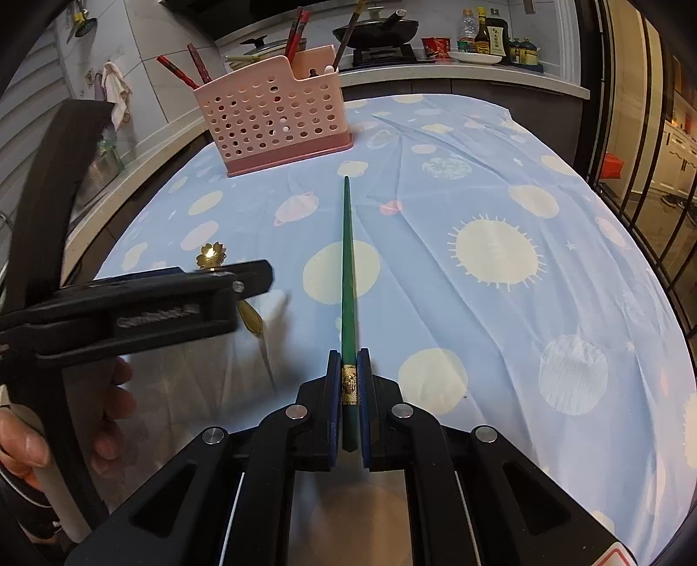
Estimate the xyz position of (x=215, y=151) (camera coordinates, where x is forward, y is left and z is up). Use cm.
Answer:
(46.8, 28.8, 30.3)

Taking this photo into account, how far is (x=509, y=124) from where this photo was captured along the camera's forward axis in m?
0.313

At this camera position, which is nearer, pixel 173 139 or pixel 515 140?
pixel 515 140

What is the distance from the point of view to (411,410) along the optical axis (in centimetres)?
7.7

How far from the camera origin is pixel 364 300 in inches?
6.23

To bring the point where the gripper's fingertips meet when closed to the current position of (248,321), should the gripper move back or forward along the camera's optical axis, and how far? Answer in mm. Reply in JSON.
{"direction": "forward", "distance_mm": 27}

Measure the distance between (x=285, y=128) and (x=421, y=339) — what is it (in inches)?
11.77

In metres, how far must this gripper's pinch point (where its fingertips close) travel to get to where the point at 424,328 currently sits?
0.044

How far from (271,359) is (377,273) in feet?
0.272

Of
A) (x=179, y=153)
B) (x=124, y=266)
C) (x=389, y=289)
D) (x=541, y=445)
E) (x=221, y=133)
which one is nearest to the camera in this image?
(x=541, y=445)

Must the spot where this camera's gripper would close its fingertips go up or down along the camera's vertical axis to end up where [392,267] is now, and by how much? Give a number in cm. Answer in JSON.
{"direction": "up", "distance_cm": 5.3}

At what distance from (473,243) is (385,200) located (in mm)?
85

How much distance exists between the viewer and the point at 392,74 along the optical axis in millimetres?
559

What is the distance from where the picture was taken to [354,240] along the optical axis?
19.3 cm

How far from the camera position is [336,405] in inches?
3.35

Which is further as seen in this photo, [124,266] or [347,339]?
[124,266]

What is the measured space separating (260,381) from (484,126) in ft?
1.381

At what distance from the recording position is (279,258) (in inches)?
7.72

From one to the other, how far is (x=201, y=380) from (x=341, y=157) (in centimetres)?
27.2

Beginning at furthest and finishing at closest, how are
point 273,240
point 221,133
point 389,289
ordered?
point 221,133, point 273,240, point 389,289

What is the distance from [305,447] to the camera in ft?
0.222

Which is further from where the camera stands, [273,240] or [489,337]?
[273,240]

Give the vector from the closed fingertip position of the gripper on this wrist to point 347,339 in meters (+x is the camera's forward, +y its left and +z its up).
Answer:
(0.004, 0.003, 0.013)

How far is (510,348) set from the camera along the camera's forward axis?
0.120 m

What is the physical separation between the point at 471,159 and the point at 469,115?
0.198 meters

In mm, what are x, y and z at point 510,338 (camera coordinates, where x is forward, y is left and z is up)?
(124, -84, -24)

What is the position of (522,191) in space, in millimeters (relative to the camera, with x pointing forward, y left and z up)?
(198, -157, 93)
